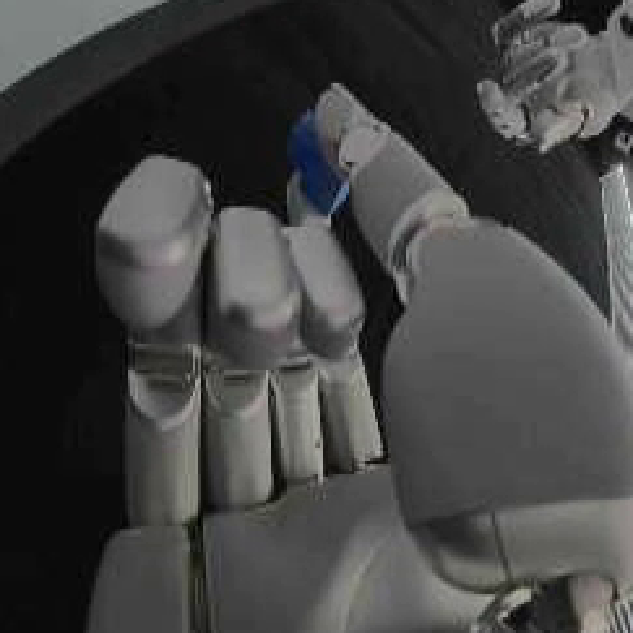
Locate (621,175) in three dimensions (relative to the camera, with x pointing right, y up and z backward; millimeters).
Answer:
(2457, 875, -2032)

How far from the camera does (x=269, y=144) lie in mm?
748

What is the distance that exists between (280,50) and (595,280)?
194.0 centimetres

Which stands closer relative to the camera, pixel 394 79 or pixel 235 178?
pixel 235 178

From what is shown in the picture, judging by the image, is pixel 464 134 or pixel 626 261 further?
pixel 626 261

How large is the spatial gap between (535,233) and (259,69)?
1.219 meters

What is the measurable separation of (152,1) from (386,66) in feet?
3.414

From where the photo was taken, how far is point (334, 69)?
90.3 centimetres

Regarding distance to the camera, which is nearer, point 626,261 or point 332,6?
point 332,6

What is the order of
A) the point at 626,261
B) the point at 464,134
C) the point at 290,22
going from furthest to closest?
the point at 626,261 > the point at 464,134 > the point at 290,22

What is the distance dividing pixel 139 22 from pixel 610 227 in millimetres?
2927

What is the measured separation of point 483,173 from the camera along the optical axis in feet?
3.847

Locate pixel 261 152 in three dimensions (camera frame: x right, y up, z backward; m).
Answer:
(-0.126, 0.284, -0.734)

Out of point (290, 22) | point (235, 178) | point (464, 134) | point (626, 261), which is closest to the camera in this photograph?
point (235, 178)

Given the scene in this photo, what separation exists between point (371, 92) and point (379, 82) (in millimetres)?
66

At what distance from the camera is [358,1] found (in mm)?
1042

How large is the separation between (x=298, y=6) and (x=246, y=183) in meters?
0.554

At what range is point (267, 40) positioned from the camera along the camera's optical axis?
0.804m

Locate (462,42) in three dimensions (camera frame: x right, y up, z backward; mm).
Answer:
(686, 1073, -1391)

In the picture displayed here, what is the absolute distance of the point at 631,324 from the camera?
1.511 m

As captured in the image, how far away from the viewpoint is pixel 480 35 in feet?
5.084

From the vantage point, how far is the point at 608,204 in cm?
207.9

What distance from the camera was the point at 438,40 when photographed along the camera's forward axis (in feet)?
4.151
